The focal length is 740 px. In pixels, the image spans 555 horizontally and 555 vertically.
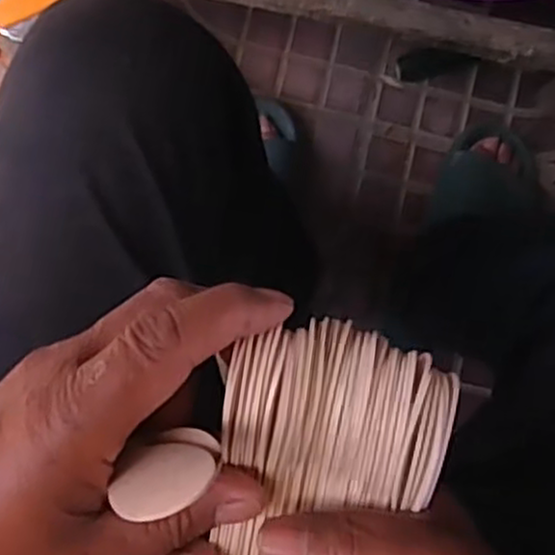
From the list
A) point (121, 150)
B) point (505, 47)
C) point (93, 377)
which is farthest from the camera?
point (505, 47)

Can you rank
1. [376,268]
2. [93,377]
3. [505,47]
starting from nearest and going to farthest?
1. [93,377]
2. [505,47]
3. [376,268]

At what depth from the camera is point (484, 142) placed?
0.818 meters

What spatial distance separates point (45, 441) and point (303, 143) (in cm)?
65.4

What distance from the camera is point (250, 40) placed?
32.35 inches

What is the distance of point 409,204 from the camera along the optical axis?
2.764 ft

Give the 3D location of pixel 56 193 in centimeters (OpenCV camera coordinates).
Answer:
(-9.9, -3.8, 32.9)

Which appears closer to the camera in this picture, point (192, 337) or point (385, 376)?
point (192, 337)

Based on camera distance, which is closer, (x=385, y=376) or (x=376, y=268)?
(x=385, y=376)

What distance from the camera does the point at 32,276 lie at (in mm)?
338

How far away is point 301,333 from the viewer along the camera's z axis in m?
0.246

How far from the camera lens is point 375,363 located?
0.246m

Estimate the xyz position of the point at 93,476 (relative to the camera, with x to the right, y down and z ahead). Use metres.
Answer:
(-0.052, 0.056, 0.215)

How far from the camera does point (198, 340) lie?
0.221 m

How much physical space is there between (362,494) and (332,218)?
59.5 centimetres

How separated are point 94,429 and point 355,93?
0.685 metres

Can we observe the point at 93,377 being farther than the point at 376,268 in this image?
No

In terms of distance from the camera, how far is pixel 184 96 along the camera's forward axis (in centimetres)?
35.9

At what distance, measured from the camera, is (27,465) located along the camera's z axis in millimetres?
208

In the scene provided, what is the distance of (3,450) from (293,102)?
666mm

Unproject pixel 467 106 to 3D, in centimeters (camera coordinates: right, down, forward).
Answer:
(22.1, -19.9, 85.3)

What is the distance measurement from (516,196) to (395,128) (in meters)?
0.153

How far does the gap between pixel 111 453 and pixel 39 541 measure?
31 millimetres
